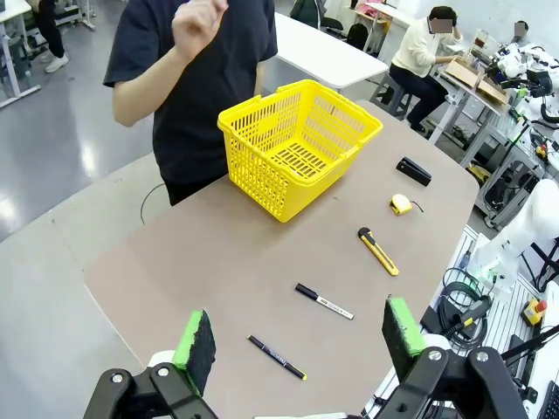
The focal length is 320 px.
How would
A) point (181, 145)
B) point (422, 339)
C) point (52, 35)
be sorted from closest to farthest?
point (422, 339) → point (181, 145) → point (52, 35)

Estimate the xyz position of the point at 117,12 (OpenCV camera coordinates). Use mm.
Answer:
(-2445, -3046, 3694)

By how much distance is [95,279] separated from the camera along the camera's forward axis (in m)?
0.561

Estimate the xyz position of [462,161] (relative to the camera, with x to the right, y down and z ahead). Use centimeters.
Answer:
(141.8, -38.7, 212.4)

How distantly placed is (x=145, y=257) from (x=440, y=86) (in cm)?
293.2

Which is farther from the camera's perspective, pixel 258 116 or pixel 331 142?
pixel 331 142

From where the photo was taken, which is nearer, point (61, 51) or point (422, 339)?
point (422, 339)

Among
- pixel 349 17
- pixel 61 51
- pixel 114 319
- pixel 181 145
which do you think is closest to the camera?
pixel 114 319

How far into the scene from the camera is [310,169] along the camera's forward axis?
0.869 meters

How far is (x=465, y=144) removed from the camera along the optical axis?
277.7cm

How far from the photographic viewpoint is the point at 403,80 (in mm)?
2621

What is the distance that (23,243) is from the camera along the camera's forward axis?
140.0 centimetres

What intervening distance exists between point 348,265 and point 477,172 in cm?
223.4

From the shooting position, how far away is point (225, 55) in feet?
2.300

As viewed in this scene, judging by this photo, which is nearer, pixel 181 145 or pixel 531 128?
pixel 181 145

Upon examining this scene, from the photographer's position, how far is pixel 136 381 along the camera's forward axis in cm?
9.5

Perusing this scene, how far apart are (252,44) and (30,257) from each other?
1.612 metres

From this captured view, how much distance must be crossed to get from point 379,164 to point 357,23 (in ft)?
11.912

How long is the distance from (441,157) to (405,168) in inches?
10.47

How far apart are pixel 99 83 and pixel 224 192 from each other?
2.562 m

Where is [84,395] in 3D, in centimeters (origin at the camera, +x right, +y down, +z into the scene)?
(-87.3, 82.9, 106.1)

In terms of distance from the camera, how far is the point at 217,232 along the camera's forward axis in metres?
0.691

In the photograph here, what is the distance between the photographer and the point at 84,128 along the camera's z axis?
2.060 metres
